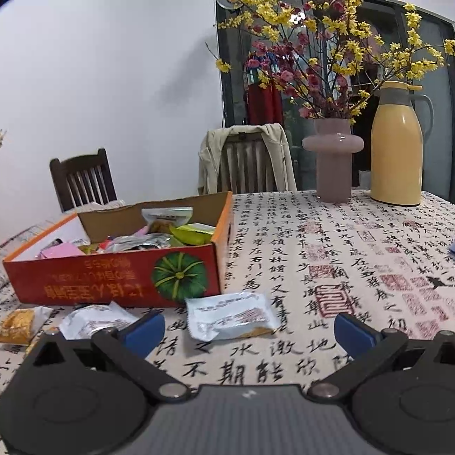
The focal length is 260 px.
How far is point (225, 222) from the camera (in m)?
0.298
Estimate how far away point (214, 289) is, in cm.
25.1
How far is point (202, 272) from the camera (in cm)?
24.2
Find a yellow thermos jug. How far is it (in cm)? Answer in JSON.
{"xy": [396, 176], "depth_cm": 52.6}
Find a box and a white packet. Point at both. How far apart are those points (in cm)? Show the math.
Box: at (145, 277), depth ≈ 24.4 cm
White packet: at (240, 315), depth ≈ 22.8 cm
Offset across the image ≈ 10.1 cm
Depth offset = 24.4 - 22.8 = 1.6 cm
Straight-line distance = sqrt(offset across the image^2 + depth offset^2) = sqrt(10.1^2 + 1.6^2) = 10.2 cm
